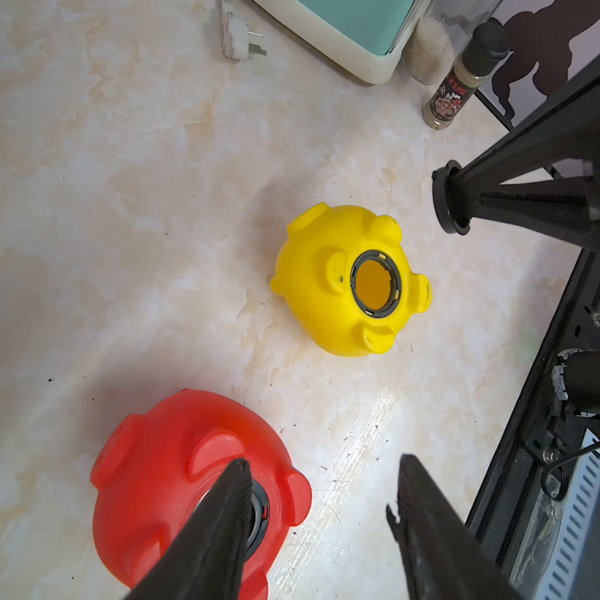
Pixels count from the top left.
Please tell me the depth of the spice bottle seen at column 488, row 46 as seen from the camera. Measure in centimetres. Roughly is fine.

The depth is 33 centimetres.

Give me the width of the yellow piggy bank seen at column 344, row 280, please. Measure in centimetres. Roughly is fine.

10 centimetres wide.

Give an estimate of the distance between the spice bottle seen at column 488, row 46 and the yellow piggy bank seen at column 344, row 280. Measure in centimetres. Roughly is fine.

That's roughly 28 centimetres.

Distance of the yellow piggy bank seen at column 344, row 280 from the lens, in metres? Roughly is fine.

0.23 metres.

